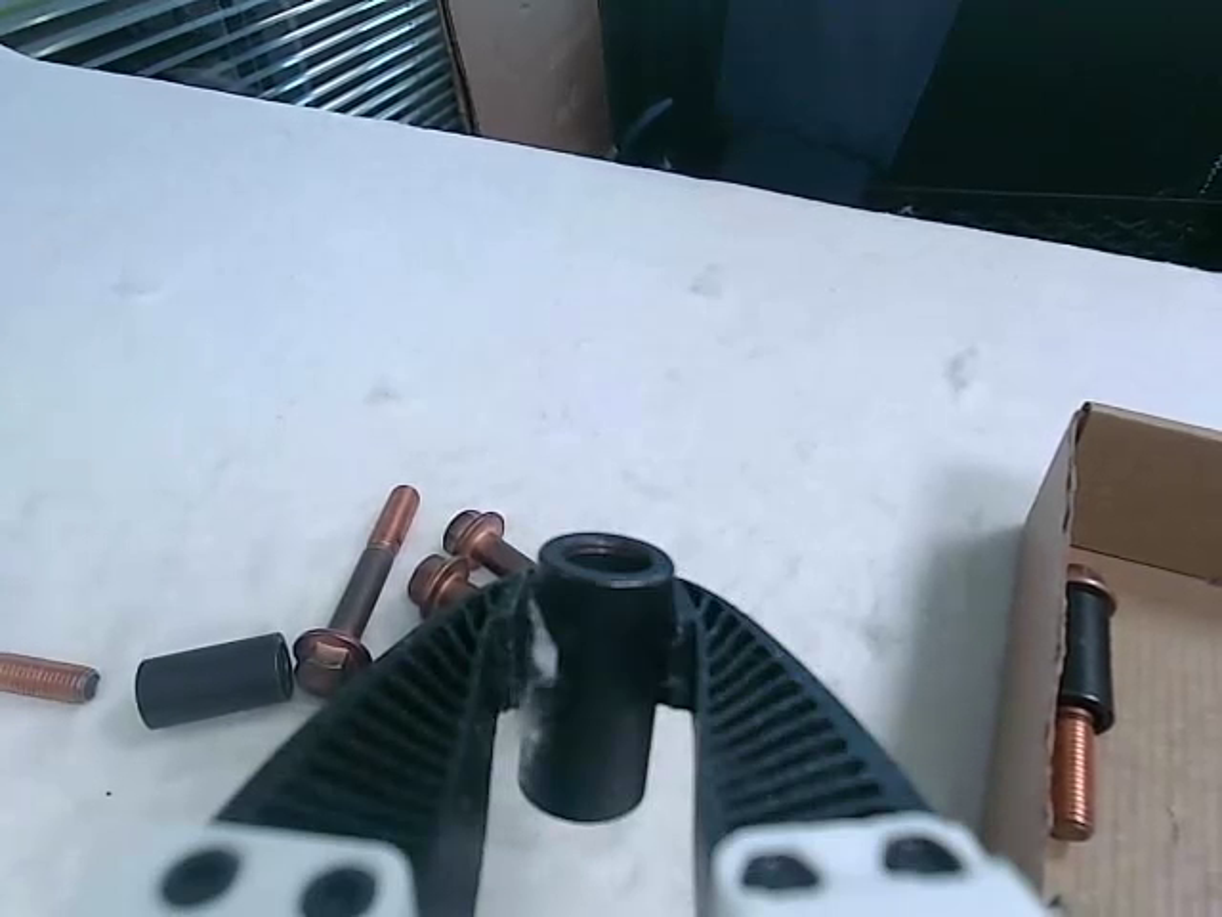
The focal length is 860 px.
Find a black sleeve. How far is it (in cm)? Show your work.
Pixel: (602, 671)
Edges: (590, 821), (612, 535)
Span in the image = √((612 - 590)² + (821 - 535)²) = 287 px
Physical span ≈ 4.4 cm
Distance = focal length × physical span / span in the image = 860 × 4.4 / 287 = 13.2 cm
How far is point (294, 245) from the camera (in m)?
0.40
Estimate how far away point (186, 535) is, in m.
0.27
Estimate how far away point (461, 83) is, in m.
1.41
